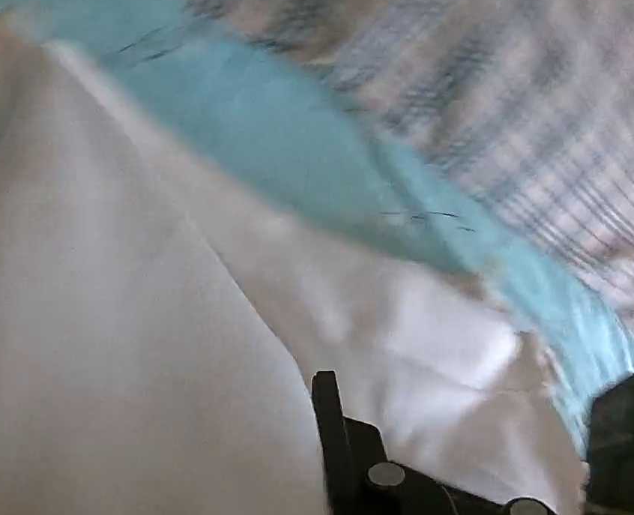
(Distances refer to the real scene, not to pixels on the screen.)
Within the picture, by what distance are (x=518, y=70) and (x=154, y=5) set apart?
0.363m

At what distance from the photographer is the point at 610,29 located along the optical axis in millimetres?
430

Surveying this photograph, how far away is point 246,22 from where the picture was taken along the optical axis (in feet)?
1.321

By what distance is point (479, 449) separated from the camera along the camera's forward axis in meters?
0.287

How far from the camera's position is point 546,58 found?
42.5 cm

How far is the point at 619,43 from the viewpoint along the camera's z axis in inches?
17.45

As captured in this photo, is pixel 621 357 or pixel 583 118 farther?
pixel 621 357

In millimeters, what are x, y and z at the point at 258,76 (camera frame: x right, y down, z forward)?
(-50, -160, 388)

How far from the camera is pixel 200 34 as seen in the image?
1.204ft

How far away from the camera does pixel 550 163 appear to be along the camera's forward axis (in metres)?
0.506

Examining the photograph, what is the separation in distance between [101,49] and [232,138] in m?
0.125

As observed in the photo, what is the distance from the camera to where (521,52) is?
41.4 centimetres

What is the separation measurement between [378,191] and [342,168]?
0.043m

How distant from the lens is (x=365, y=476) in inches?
3.16

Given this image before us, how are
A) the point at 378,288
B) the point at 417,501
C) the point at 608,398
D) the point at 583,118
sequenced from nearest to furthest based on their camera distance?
the point at 417,501, the point at 608,398, the point at 378,288, the point at 583,118

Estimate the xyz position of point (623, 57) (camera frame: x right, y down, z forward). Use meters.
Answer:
(0.392, -0.253, 0.455)

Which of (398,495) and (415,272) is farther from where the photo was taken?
(415,272)

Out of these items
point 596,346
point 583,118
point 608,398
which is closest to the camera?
point 608,398

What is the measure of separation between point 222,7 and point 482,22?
25.2 cm

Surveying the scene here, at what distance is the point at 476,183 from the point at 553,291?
18.2 cm

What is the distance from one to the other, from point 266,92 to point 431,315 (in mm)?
231

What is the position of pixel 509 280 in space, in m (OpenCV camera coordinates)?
(0.216, 0.025, 0.491)

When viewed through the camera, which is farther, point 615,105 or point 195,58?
point 615,105
